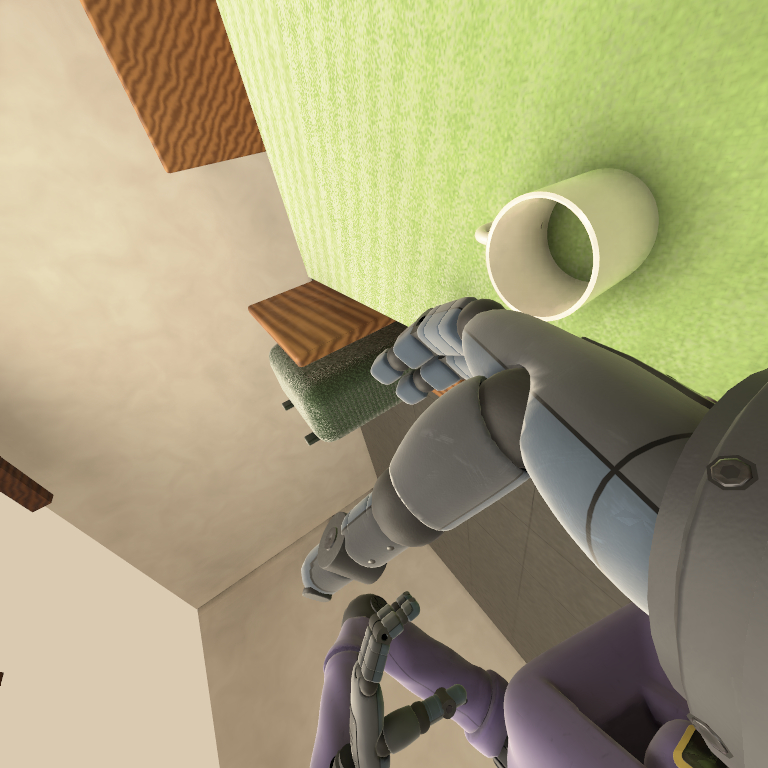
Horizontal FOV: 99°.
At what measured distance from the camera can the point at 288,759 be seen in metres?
3.37

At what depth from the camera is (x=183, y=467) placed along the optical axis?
366.7cm

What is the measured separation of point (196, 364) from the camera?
3276 millimetres

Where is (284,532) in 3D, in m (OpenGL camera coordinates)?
(-1.533, -2.289, -5.013)

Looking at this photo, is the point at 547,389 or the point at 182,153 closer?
the point at 547,389

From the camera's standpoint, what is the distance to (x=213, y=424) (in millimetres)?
3644

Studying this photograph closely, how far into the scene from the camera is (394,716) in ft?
1.03

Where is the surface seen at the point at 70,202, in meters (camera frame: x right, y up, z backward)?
(-2.257, 1.306, -2.341)

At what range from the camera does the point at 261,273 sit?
324.4 cm

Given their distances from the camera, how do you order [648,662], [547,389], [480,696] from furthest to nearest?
[480,696]
[648,662]
[547,389]

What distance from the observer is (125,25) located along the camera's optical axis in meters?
1.05

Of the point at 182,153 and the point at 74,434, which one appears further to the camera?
the point at 74,434

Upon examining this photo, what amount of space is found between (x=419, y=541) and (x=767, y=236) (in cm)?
29.3

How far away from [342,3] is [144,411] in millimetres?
3701

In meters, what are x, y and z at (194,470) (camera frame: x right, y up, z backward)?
(-2.188, -0.999, -3.756)

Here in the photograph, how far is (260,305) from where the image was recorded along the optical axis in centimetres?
111.9

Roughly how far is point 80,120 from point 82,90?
0.580 ft

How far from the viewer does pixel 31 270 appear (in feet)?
7.81

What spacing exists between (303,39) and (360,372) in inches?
27.28

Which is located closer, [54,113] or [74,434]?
[54,113]

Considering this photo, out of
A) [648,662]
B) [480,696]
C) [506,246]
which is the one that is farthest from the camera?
[480,696]

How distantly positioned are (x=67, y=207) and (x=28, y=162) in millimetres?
283

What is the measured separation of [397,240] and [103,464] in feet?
13.09
